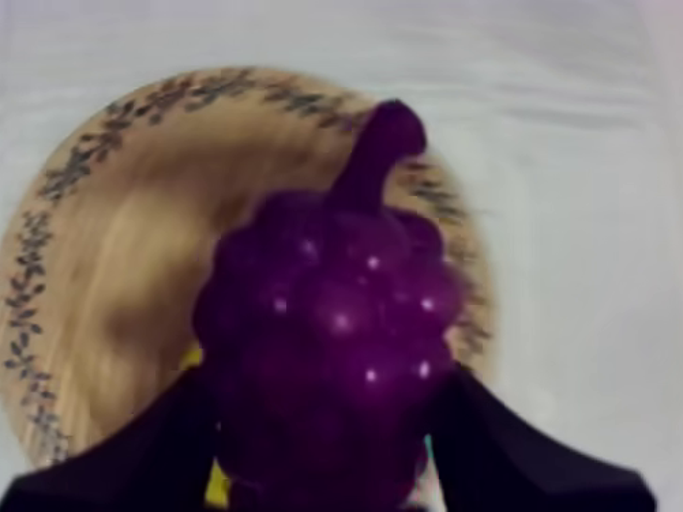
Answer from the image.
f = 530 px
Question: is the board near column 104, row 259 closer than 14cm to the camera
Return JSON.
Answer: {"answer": false}

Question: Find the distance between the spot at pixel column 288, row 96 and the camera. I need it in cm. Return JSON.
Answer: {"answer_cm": 32.8}

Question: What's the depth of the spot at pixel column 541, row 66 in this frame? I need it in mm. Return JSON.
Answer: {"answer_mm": 395}

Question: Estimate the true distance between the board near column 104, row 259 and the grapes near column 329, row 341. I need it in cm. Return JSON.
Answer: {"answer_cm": 23.2}

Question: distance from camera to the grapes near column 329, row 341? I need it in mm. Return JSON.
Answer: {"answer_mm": 104}

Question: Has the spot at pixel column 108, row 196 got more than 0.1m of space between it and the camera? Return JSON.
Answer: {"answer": true}

